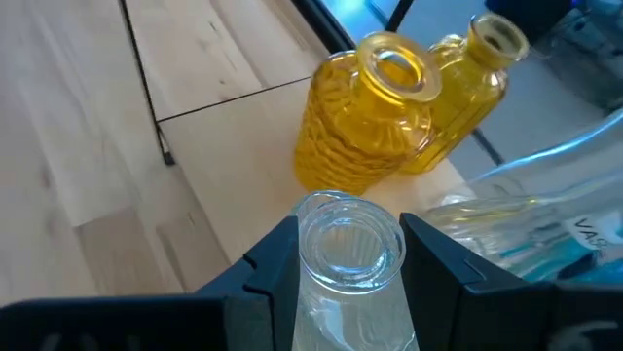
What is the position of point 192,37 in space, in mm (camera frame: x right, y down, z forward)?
(-123, -136, 309)

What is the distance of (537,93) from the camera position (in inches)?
82.99

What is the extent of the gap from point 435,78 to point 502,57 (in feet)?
0.154

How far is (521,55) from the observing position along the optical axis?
17.0 centimetres

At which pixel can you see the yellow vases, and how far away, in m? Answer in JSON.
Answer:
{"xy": [365, 123], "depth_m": 0.161}

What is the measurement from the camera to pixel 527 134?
73.48 inches

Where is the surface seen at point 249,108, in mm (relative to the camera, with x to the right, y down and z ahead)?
(-51, -50, 237)

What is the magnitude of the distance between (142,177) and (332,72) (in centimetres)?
16.4

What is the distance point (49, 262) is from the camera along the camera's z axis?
0.195m

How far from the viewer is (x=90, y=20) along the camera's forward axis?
28.3 centimetres

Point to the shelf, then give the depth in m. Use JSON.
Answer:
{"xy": [234, 136], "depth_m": 0.222}

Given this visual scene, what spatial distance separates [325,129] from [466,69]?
0.087m

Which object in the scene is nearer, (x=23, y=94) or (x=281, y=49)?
(x=23, y=94)

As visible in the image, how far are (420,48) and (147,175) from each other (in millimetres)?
206

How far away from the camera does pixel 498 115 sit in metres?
1.863

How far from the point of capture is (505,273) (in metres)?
0.066

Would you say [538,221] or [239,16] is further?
[239,16]

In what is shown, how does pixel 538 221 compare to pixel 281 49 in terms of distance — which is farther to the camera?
pixel 281 49

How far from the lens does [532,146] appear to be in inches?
72.02
